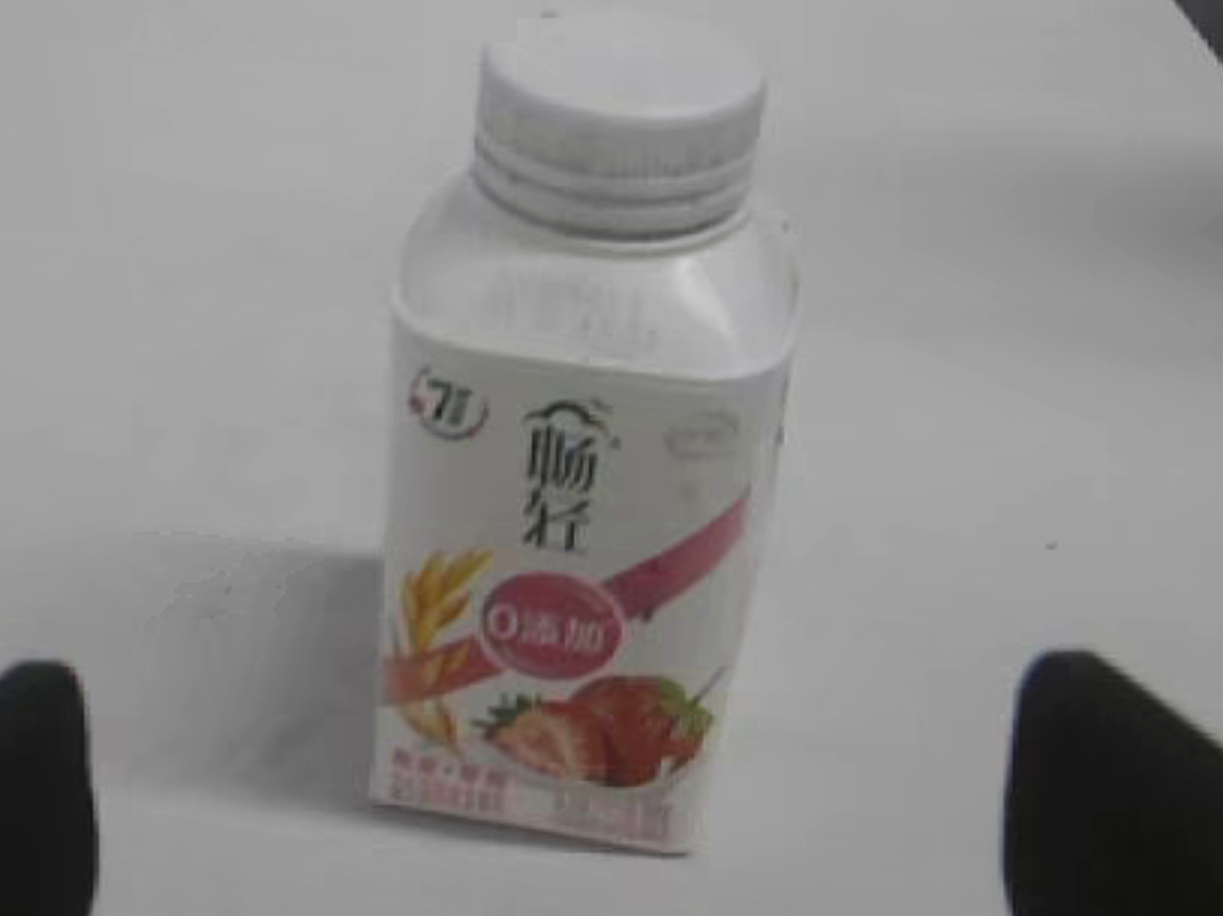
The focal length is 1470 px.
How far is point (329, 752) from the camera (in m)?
0.253
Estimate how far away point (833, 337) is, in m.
0.375
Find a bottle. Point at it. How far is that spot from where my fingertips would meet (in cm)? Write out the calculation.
Where the fingertips would meet: pixel (550, 765), depth ≈ 12.0 cm
Bottle: pixel (578, 530), depth ≈ 20.7 cm
Forward = object depth - fingertip depth = 20.7 - 12.0 = 8.7 cm
Right of the fingertips ≈ 0.6 cm
Down from the fingertips ≈ -0.7 cm
Distance = √(forward² + right² + down²) = √(8.7² + 0.6² + (-0.7)²) = 8.7 cm
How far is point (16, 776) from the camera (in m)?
0.104
